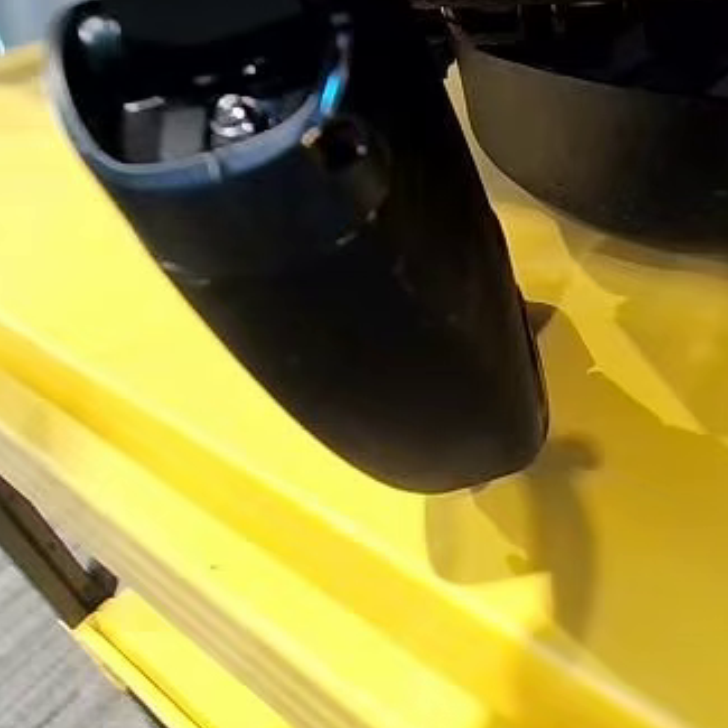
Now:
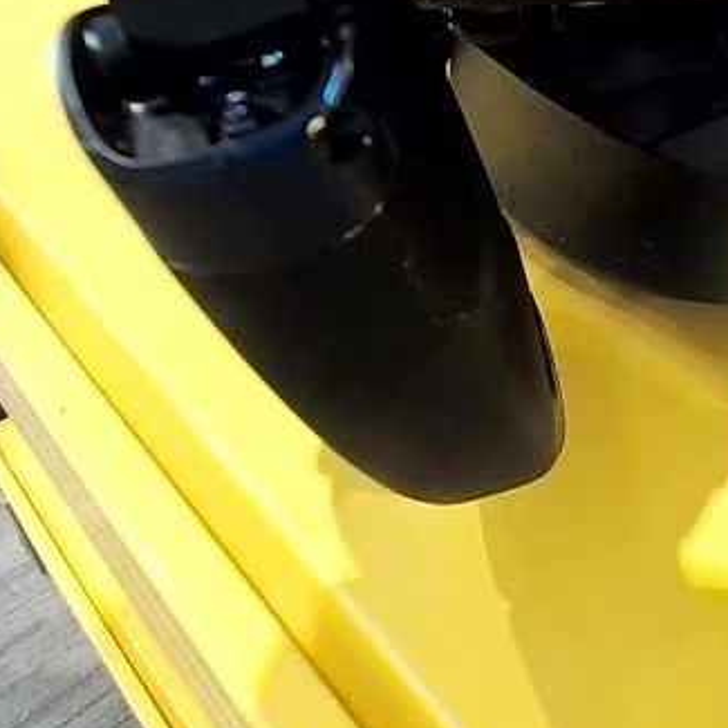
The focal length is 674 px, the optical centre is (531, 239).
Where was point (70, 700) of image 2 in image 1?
out of view
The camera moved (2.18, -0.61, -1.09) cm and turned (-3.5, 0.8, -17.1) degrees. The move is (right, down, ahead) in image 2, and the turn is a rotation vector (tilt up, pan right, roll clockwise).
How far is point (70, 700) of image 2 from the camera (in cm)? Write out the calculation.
Same point in image 1: out of view, so can't triangulate
Depth by eye: about 69.9 cm
